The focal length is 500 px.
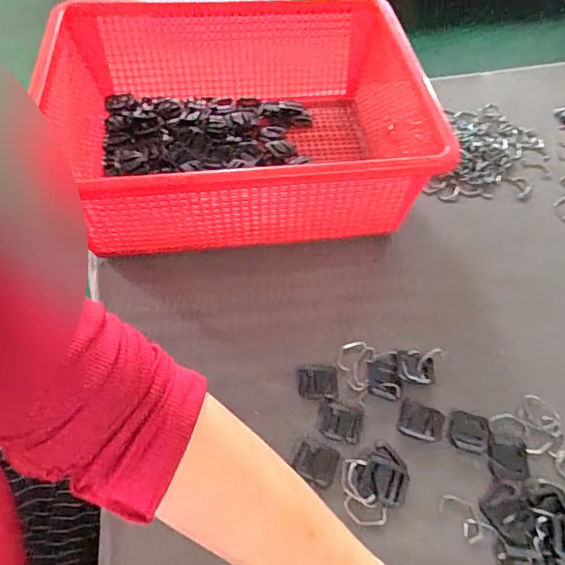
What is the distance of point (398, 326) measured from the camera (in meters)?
0.47

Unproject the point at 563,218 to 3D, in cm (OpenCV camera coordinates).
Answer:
(33.2, -7.6, 56.8)

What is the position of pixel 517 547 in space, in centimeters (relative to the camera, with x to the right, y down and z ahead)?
(17.4, 19.5, 36.4)

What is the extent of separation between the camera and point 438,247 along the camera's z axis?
0.53 metres

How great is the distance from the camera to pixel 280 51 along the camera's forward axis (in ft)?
2.04

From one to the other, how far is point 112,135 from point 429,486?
49.9 centimetres

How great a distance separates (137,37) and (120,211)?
0.905 ft

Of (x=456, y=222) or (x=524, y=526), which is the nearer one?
(x=524, y=526)

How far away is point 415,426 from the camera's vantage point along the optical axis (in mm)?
415

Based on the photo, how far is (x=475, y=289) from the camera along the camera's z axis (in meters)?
0.50

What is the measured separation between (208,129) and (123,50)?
13.3cm

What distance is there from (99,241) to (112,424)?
10.38 inches

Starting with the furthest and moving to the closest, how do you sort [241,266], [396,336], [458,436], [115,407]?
[241,266]
[396,336]
[458,436]
[115,407]

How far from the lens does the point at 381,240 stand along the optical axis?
0.53 metres

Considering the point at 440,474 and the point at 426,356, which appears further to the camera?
the point at 426,356

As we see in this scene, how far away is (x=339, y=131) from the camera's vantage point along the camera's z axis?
25.15 inches

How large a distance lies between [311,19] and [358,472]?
50.8 cm

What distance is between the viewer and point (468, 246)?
528 millimetres

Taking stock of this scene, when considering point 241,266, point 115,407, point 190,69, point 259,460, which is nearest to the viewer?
point 115,407

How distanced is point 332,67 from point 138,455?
555 mm

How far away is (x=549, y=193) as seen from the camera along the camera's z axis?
590mm

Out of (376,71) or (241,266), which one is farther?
(376,71)

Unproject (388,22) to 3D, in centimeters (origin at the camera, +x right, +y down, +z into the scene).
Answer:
(13.0, -31.8, 59.7)
